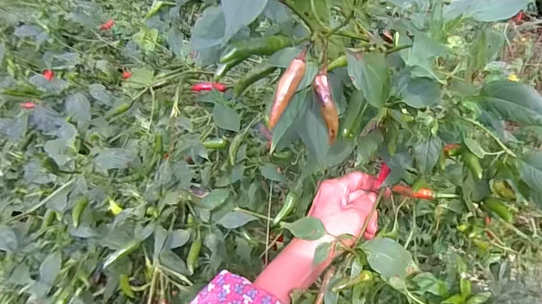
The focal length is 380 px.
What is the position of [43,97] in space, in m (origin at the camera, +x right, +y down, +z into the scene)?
(-0.393, -0.096, 0.700)

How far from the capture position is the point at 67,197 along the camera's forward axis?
397 mm

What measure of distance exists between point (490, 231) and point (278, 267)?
0.198 metres

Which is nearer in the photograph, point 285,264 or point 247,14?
point 247,14

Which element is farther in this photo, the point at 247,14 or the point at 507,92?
the point at 507,92

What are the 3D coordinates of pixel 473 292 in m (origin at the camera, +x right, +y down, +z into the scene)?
(0.195, 0.134, 0.361)

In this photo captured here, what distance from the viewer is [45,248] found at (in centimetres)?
37.1

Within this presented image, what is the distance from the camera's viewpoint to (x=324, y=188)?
0.394 meters

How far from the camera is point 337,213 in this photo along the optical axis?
0.366m

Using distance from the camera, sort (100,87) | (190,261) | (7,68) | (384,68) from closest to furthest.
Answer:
1. (384,68)
2. (190,261)
3. (100,87)
4. (7,68)

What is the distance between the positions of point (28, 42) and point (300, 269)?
62.0 centimetres

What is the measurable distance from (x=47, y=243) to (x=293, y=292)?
227mm

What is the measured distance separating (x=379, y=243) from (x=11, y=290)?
525mm

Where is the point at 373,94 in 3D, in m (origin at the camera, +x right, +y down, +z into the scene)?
(0.054, -0.030, 0.196)

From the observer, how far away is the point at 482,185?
1.049ft

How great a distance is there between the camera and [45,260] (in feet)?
1.199

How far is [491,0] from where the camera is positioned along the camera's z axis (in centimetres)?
18.1

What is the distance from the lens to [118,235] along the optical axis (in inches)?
16.45

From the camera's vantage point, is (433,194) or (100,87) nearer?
(433,194)

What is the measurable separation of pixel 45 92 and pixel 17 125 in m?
0.071

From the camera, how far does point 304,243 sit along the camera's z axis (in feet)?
1.156

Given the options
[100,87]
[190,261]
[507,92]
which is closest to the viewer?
[507,92]

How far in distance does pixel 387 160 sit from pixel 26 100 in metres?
0.628
